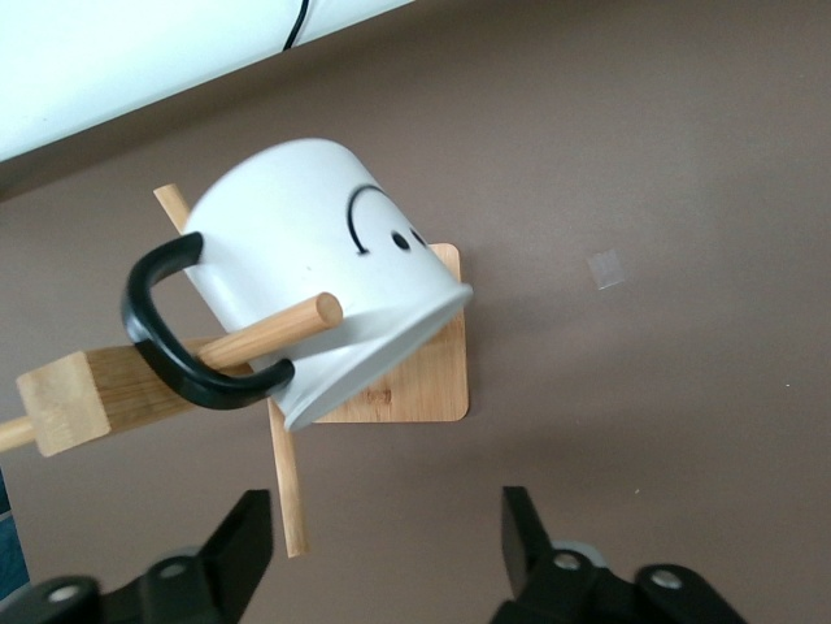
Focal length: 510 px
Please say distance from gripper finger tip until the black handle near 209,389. I'd put it at 3 in.
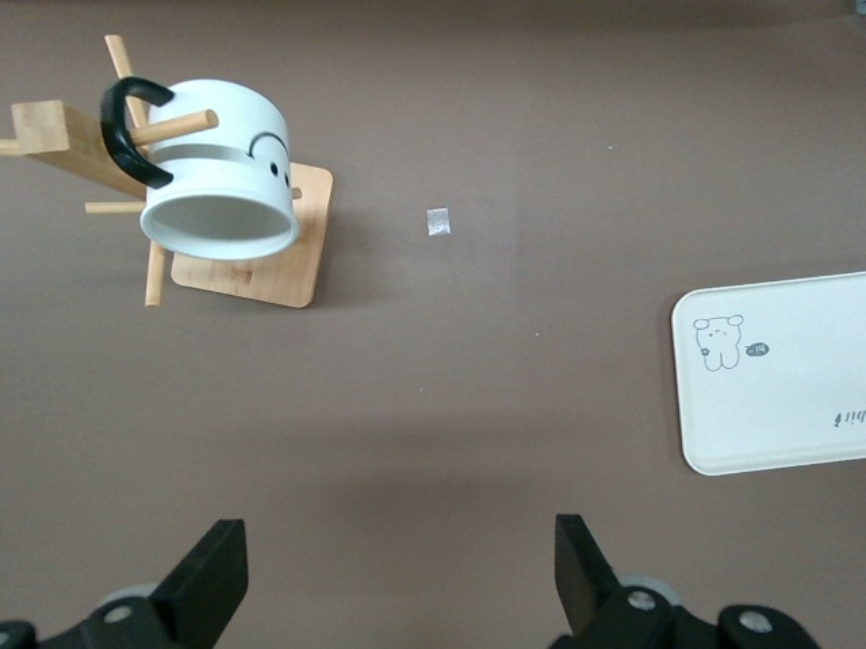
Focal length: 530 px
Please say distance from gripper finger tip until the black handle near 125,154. I'd put it at 10 in.
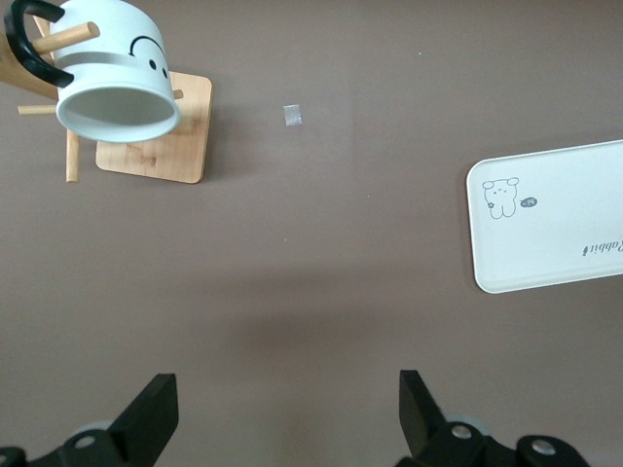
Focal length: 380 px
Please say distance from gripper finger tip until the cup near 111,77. I'd put it at 10 in.
